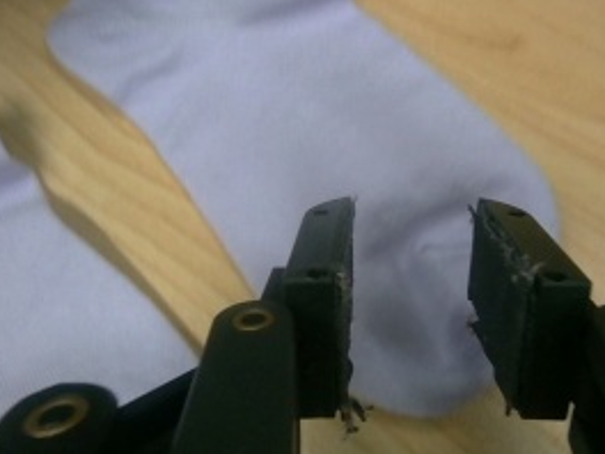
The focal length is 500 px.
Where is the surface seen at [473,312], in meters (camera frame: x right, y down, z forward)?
(0.045, 0.023, 0.127)

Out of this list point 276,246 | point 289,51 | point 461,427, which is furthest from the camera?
point 289,51

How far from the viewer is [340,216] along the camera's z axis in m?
0.092

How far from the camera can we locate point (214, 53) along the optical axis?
0.163 m

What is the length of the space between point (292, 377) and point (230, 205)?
0.301ft

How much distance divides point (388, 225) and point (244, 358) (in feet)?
0.269

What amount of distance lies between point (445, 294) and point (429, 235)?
0.017 metres

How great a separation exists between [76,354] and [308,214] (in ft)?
0.251

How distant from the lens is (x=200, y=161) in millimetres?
153

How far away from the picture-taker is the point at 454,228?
5.14 inches

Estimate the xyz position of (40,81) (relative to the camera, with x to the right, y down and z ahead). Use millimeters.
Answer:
(-84, -47, 172)

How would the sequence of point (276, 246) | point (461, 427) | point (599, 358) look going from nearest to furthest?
point (599, 358) → point (461, 427) → point (276, 246)

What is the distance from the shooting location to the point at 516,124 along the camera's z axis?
145 millimetres

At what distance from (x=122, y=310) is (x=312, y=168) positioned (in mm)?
64

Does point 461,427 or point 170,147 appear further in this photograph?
point 170,147

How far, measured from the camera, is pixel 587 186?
0.135 metres

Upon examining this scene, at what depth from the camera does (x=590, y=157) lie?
0.138m

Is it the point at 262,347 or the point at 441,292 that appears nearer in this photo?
the point at 262,347

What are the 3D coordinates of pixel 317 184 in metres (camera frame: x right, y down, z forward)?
(0.005, -0.012, 0.145)

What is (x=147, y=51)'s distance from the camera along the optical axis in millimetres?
165

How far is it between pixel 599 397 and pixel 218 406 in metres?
0.050

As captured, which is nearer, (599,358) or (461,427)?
(599,358)

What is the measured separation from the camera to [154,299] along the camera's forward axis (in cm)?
14.0
